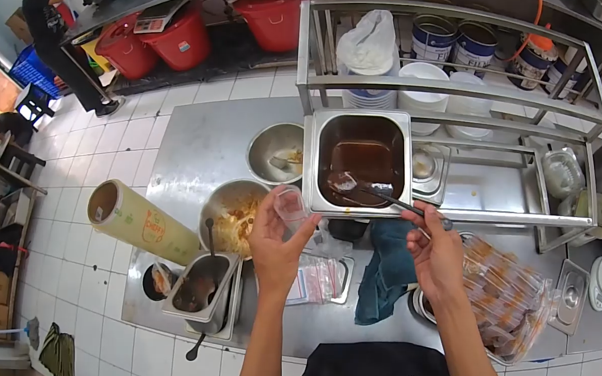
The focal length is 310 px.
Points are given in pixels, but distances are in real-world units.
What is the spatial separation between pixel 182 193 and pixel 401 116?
0.615 m

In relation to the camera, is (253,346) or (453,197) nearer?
(253,346)

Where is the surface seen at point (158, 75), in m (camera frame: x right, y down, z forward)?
(-1.139, -0.939, 2.191)

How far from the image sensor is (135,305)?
71.6cm

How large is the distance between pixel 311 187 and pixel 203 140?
0.518 meters

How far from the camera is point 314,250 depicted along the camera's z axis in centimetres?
66.5

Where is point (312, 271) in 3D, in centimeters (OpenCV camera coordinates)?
(2.5, 18.1, 65.0)

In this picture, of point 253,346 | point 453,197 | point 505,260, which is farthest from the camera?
point 453,197

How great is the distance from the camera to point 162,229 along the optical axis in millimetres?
598

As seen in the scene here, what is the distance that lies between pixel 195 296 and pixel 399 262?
0.443 metres

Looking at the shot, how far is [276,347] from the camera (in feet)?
1.278

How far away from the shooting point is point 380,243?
2.168 feet

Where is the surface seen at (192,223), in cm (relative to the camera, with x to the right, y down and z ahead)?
(-28.3, 8.7, 76.9)

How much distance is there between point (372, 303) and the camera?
600 mm

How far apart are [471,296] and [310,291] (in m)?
0.343

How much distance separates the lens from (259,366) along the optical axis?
37.5cm

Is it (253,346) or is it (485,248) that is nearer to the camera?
(253,346)

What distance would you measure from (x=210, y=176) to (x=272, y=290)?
52.3 cm

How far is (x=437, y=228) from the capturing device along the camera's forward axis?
1.300 ft

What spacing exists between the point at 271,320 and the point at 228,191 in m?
0.419

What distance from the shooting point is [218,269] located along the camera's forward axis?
25.32 inches

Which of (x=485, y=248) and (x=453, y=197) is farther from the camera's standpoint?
(x=453, y=197)

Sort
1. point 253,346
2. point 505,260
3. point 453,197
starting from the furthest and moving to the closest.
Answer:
point 453,197 → point 505,260 → point 253,346
